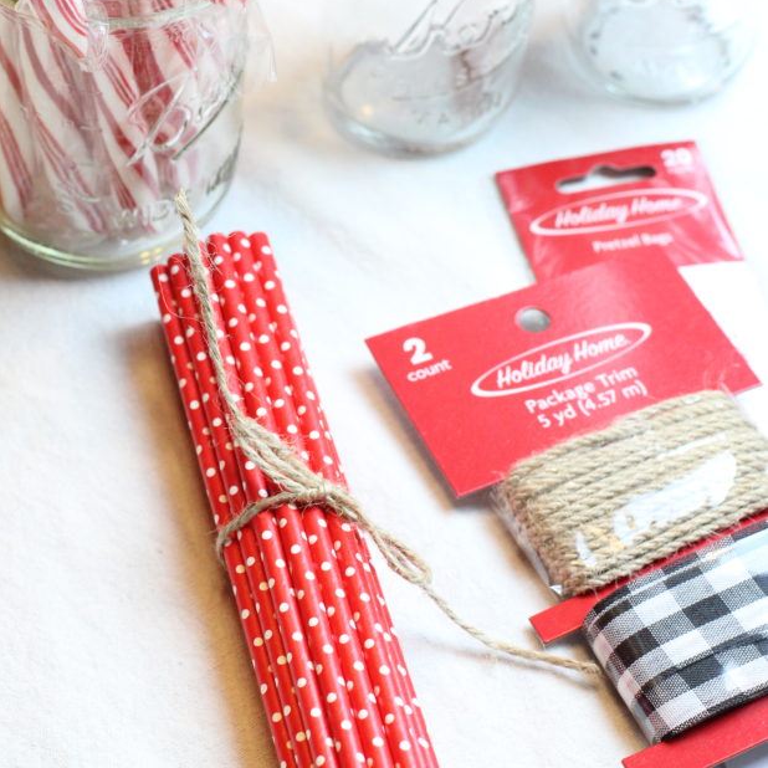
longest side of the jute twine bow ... 7.8 in
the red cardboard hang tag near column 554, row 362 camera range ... 30.0 in
